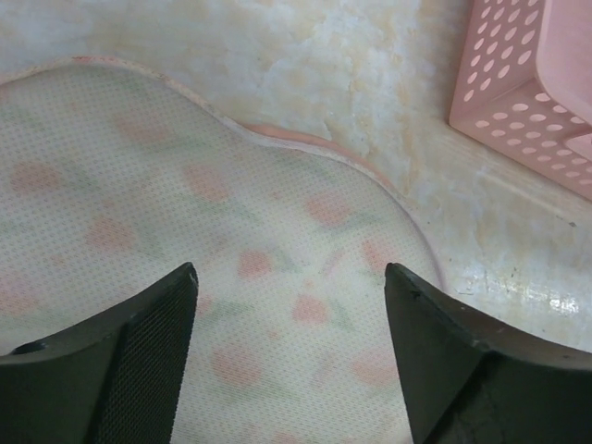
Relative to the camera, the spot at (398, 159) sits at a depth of 0.278 metres.
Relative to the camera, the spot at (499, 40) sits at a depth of 0.264 metres.
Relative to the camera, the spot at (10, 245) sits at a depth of 0.192 metres.
